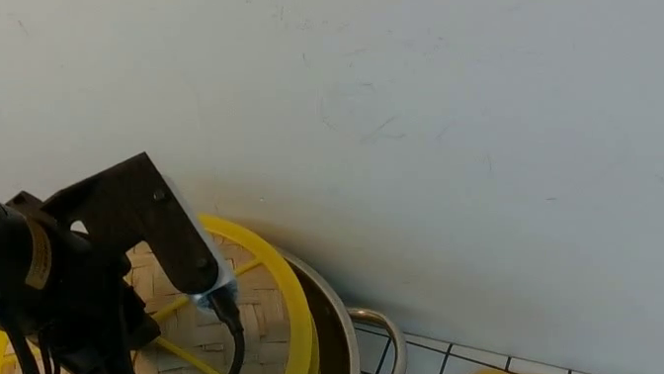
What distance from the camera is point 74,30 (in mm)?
631

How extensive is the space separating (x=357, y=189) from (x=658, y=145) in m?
0.21

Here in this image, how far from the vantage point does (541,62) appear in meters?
0.54

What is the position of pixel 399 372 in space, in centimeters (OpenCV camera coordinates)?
(5.2, 14.3, 68.2)

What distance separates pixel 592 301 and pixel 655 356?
73 mm

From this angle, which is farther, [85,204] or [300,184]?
[300,184]

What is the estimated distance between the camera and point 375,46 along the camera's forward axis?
569mm

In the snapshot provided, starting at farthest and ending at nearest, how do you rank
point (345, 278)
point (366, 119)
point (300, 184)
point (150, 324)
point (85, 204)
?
point (345, 278), point (300, 184), point (366, 119), point (150, 324), point (85, 204)

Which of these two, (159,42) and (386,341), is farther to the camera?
(386,341)

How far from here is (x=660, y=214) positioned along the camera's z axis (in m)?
0.59

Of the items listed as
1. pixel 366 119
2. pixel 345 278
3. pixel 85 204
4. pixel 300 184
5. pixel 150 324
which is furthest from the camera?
pixel 345 278

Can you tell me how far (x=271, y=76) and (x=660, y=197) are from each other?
267 mm

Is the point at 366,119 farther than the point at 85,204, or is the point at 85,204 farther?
the point at 366,119

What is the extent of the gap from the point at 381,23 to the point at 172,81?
16.6cm

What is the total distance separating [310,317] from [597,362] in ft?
0.80

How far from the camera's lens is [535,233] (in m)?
0.63

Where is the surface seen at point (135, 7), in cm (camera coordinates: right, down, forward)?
(-12.9, -11.8, 60.3)

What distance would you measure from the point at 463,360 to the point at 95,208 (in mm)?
355

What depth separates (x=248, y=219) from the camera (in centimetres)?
70.7

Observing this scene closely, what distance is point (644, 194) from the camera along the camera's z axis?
0.58 metres

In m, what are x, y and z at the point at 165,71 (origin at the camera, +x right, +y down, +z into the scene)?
(-0.115, -0.080, 0.631)

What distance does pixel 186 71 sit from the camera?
2.055 feet

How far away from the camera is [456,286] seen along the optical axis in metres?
0.69
